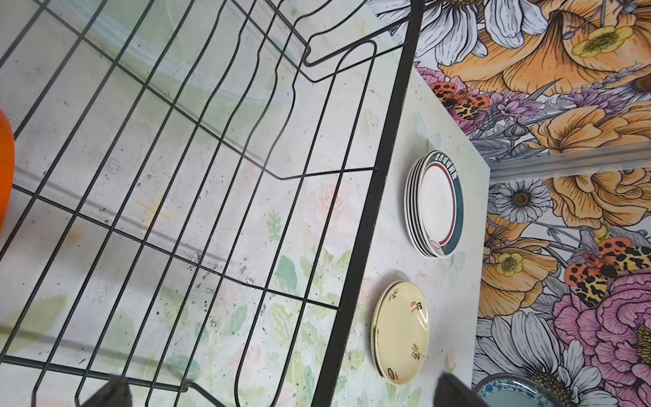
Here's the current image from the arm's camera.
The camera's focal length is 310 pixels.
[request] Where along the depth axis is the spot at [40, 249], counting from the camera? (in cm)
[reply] Approximately 20.0 centimetres
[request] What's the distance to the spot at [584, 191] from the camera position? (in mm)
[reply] Approximately 823 millimetres
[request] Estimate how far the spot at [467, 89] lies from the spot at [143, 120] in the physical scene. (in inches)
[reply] Approximately 25.5 inches
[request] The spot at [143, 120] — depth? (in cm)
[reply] Approximately 25.6 centimetres
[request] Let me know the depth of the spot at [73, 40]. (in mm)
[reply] Approximately 226 millimetres
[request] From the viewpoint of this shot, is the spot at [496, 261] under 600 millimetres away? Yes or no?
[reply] No
